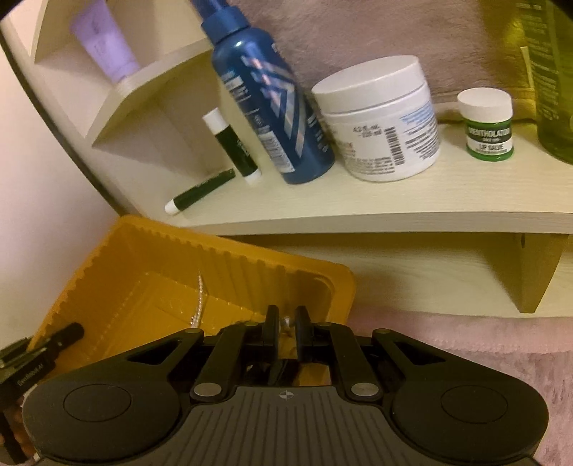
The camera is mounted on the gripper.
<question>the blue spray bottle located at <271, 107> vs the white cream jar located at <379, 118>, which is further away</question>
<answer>blue spray bottle</answer>
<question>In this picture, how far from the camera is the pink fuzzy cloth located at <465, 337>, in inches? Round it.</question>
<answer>5</answer>
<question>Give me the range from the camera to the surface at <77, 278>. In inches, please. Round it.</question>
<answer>7</answer>
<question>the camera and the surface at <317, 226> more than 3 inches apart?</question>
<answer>Yes</answer>
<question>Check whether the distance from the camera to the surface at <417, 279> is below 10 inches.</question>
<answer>Yes</answer>
